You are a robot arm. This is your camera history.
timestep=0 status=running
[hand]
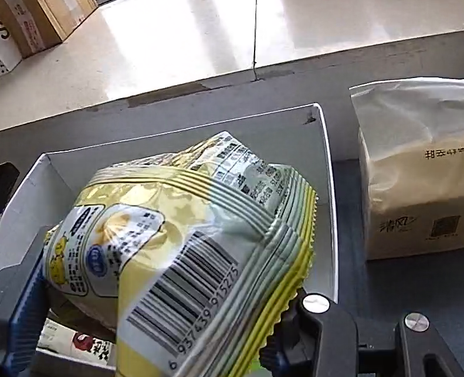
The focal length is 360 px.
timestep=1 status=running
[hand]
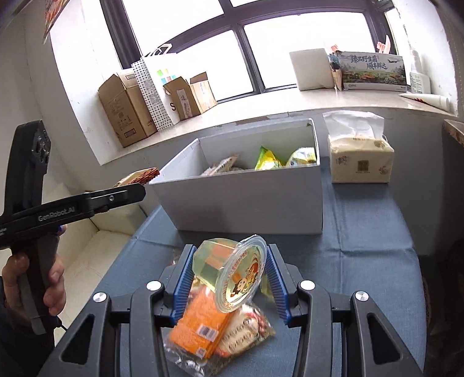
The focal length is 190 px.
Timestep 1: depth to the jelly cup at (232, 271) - 3.7 in
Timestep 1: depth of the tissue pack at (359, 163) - 11.7 in
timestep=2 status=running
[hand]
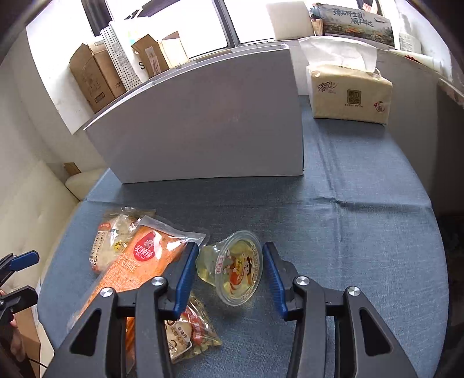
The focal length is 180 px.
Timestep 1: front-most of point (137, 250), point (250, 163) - point (137, 250)
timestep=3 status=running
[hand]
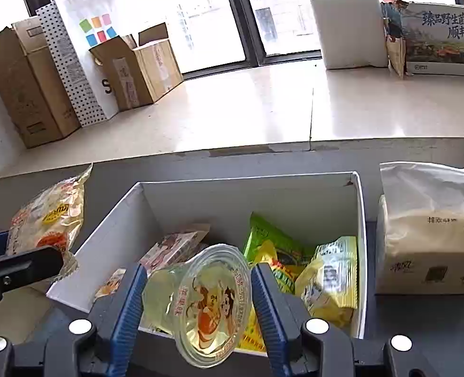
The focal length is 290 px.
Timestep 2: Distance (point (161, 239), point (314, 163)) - 6.6 in
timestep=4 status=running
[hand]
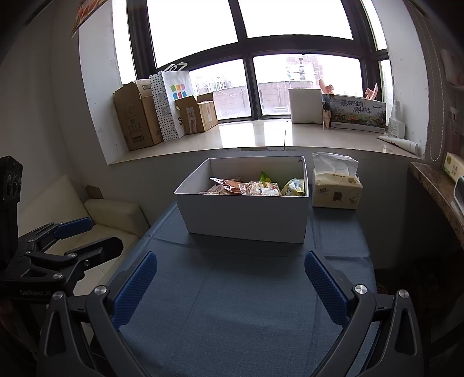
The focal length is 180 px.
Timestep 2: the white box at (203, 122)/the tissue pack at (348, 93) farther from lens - the tissue pack
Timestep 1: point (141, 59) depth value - 25.9 in
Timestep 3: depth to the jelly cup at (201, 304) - 3.9 in
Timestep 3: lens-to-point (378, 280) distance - 11.1 in
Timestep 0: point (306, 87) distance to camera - 13.0 in
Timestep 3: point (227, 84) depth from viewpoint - 28.4 in
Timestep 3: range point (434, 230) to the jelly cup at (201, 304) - 10.4 in
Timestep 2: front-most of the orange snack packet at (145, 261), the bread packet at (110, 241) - the orange snack packet
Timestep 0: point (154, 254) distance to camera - 2.9 in
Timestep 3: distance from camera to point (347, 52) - 23.2 in
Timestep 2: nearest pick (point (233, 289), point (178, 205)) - point (233, 289)
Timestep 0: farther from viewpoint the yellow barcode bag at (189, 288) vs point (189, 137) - point (189, 137)
